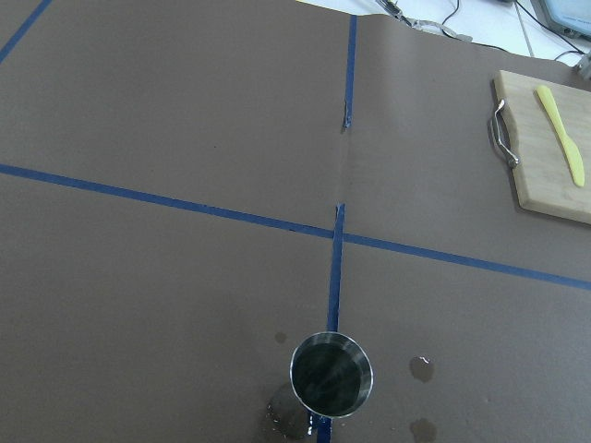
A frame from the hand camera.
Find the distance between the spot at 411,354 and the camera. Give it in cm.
37.9cm.

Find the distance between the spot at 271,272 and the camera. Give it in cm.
39.8cm.

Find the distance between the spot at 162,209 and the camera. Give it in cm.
41.5cm.

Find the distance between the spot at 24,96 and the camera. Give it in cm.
45.9cm.

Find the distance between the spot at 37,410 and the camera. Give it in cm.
30.6cm.

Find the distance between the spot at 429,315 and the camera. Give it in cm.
40.4cm.

